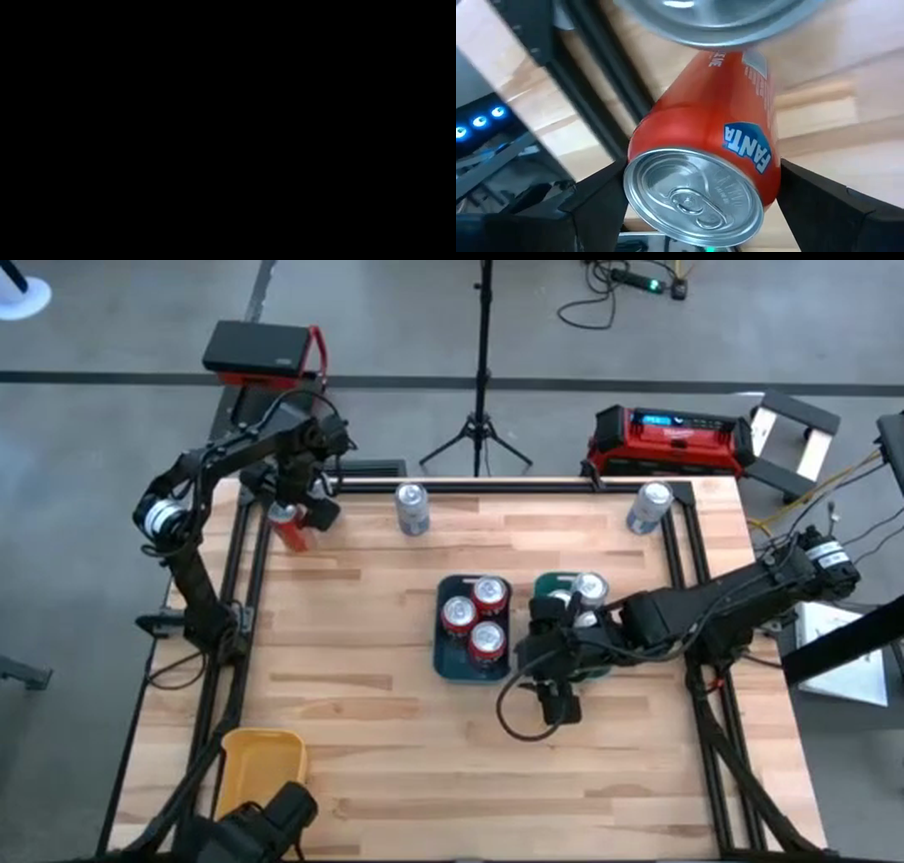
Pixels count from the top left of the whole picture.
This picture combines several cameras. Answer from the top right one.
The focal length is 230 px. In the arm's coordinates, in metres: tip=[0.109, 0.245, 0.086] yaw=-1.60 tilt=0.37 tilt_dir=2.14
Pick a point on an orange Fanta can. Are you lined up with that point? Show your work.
Orange Fanta can: at (705, 174)
Where the gripper would land: (703, 167)
Offset right in the image: about 0.006 m
Offset up in the image: about 0.019 m (measured parallel to the ground, though from here the point appears below the landing spot)
Image right, in the arm's axes = (cos(yaw), sin(yaw)) = (cos(-1.60), sin(-1.60)) = (-0.029, -1.000)
Image up, in the arm's axes = (-sin(yaw), cos(yaw)) = (1.000, -0.029)
Move = offset right * image right + offset up * image up = 0.006 * (-0.029, -1.000) + 0.019 * (1.000, -0.029) = (0.019, -0.007) m
New position = tip + move = (0.109, 0.245) + (0.019, -0.007) = (0.128, 0.238) m
Distance to move = sqrt(0.019^2 + (-0.007)^2) = 0.02025 m
Lined up (within 0.02 m)? 0.02025 >= 0.02, so no
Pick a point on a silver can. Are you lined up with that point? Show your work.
Silver can: at (711, 17)
Where the gripper would land: (703, 167)
Offset right in the image: about 0.006 m
Offset up in the image: about 0.068 m
Image right, in the arm's axes = (cos(yaw), sin(yaw)) = (cos(-1.60), sin(-1.60)) = (-0.029, -1.000)
Image up, in the arm's axes = (-sin(yaw), cos(yaw)) = (1.000, -0.029)
Move = offset right * image right + offset up * image up = 0.006 * (-0.029, -1.000) + 0.068 * (1.000, -0.029) = (0.068, -0.008) m
New position = tip + move = (0.109, 0.245) + (0.068, -0.008) = (0.177, 0.237) m
Distance to move = sqrt(0.068^2 + (-0.008)^2) = 0.068 m
Lined up (within 0.02 m)? 0.068 >= 0.02, so no
